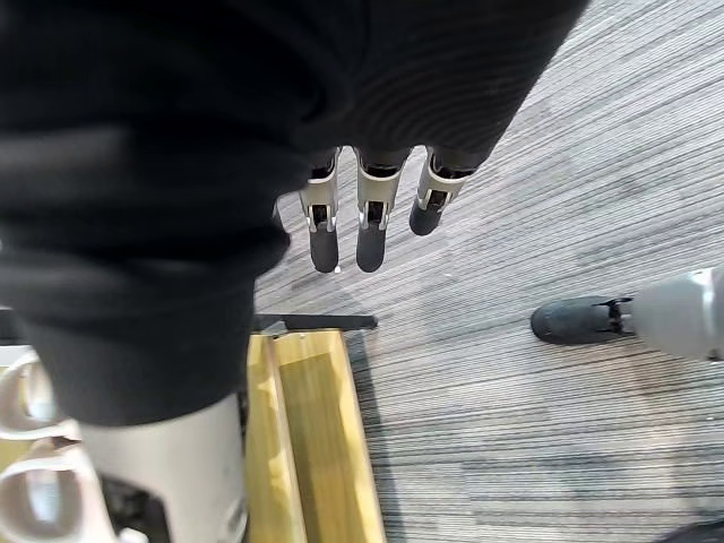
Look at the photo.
> Say the depth of the spot at x=363, y=170. [centimeters]
13.3 centimetres
> Say the depth of the spot at x=425, y=335. [centimeters]
63.0 centimetres
> Say the depth of the spot at x=558, y=440. [centimeters]
50.2 centimetres
> Say the depth of the spot at x=568, y=263. [centimeters]
51.0 centimetres
> Say the depth of the spot at x=663, y=378. [centimeters]
43.9 centimetres
> Say the depth of the spot at x=212, y=181. [centimeters]
4.4 centimetres
> Quick one: depth of the spot at x=311, y=136 in centimeters?
6.4 centimetres
